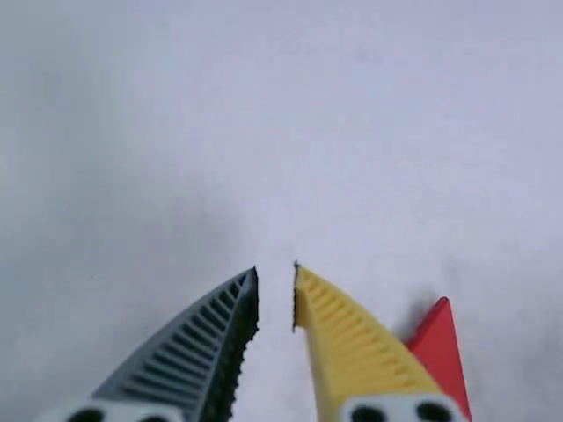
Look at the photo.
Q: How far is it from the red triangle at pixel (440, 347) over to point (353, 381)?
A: It's about 0.086 m.
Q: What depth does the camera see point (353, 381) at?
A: Depth: 0.085 m.
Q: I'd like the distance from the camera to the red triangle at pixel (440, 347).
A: Estimated at 0.155 m.
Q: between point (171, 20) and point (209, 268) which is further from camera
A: Point (171, 20) is more distant.
